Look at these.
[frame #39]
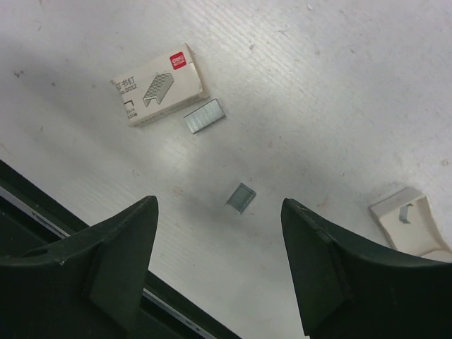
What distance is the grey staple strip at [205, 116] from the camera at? 18.0 cm
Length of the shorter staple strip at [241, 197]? 1.8 cm
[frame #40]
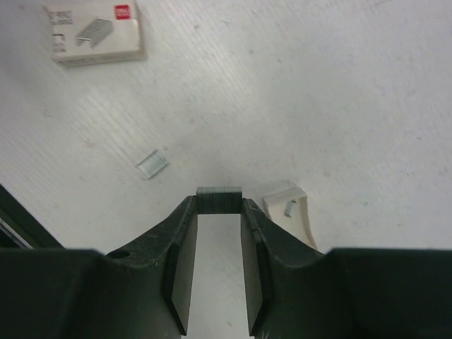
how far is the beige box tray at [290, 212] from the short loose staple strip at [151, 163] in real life 11.0 cm
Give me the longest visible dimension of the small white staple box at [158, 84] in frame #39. 4.9 cm
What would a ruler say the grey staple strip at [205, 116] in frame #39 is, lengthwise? 2.5 cm
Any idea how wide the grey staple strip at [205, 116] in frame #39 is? 1.3 cm
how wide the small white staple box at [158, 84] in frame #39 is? 3.1 cm
